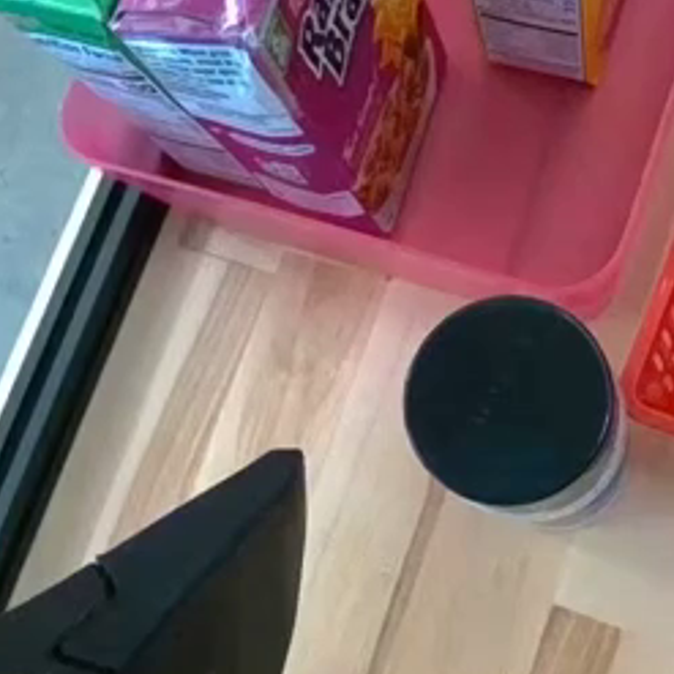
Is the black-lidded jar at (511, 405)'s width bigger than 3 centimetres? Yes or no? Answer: Yes.
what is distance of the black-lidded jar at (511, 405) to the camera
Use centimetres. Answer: 18.2 centimetres.
